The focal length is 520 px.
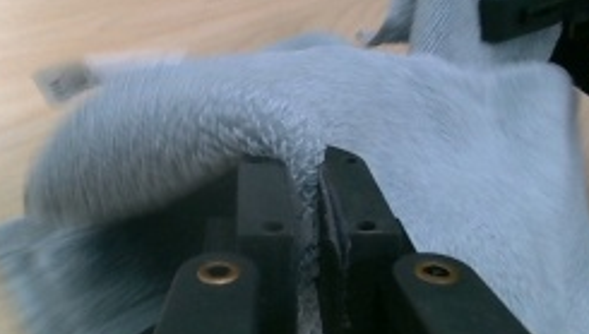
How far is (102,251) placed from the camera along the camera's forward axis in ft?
0.654

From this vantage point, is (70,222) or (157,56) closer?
(70,222)

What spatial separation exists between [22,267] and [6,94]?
0.103 metres

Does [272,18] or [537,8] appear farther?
[272,18]

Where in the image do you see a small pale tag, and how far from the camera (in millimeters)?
[66, 80], 273 millimeters

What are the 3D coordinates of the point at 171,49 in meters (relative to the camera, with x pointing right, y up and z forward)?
(-0.080, 0.077, 0.333)

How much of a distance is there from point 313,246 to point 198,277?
42mm

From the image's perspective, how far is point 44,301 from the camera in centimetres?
18.5

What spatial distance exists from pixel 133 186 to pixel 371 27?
0.379 m

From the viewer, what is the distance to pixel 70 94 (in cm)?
26.6

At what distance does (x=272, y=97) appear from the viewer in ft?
0.417

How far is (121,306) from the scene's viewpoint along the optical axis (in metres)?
0.188

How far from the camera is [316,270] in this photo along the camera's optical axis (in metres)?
0.107

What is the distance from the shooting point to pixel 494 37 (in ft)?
0.862

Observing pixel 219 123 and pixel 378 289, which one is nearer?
pixel 378 289

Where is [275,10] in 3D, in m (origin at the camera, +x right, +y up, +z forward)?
(-0.017, 0.129, 0.429)

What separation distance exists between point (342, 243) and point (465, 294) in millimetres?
20

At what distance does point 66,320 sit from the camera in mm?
182
